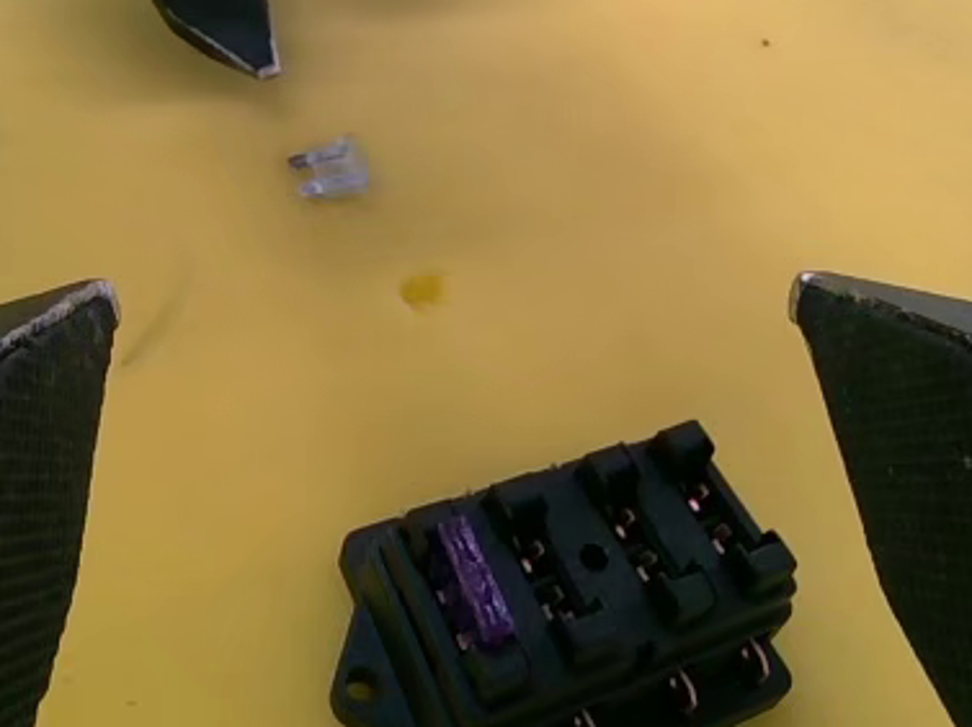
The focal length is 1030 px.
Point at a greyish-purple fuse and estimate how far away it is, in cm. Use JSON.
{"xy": [480, 594], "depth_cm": 15.3}
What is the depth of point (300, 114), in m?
0.279
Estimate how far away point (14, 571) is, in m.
0.075
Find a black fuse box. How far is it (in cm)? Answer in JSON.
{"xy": [565, 622], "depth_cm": 15.4}
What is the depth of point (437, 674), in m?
0.156
